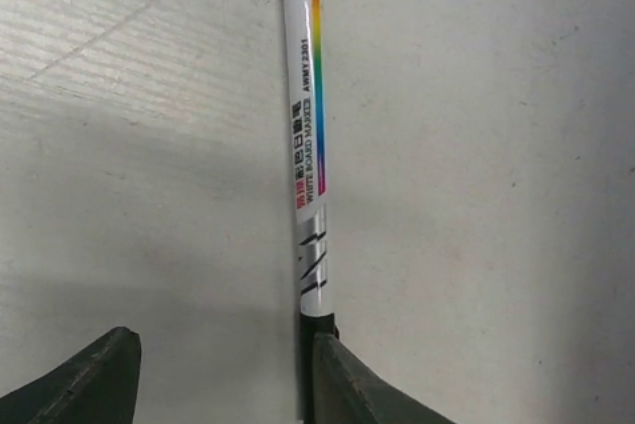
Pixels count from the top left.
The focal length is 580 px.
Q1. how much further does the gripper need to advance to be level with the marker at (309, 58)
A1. 0.070 m

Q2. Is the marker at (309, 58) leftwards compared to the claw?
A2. No

